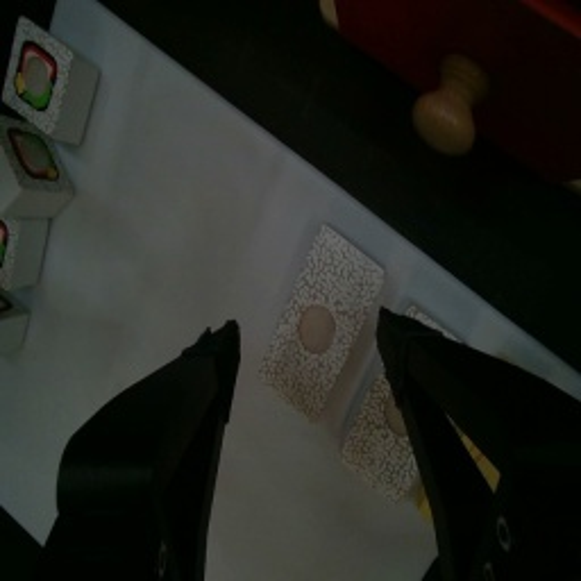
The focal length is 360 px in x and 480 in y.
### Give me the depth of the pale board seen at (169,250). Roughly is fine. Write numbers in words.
Two hundred seventeen millimetres.

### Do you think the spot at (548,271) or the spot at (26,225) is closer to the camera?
The spot at (548,271).

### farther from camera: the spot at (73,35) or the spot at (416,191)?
The spot at (73,35).

